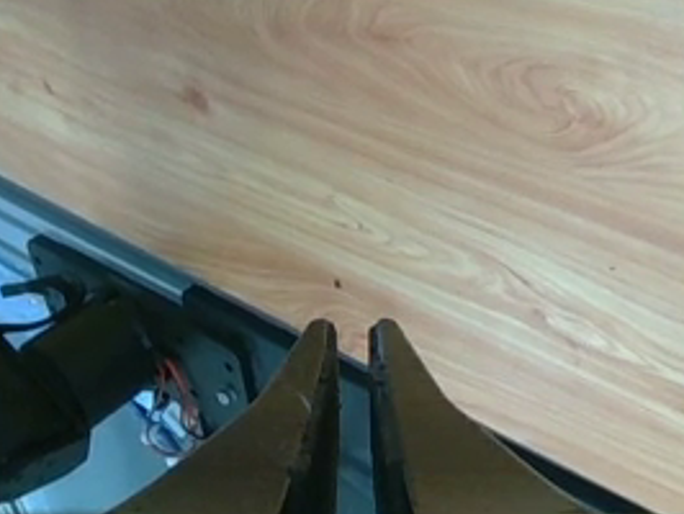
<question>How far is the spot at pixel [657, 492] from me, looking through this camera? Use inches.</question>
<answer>Around 15.1 in.</answer>
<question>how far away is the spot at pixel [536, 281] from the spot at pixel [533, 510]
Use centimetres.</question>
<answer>Roughly 29.3 cm in a straight line.</answer>
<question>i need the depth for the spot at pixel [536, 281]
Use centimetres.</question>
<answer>Roughly 36.7 cm from the viewpoint.</answer>
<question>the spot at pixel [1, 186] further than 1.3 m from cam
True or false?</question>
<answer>false</answer>
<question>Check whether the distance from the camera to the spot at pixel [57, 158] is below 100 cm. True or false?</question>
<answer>true</answer>
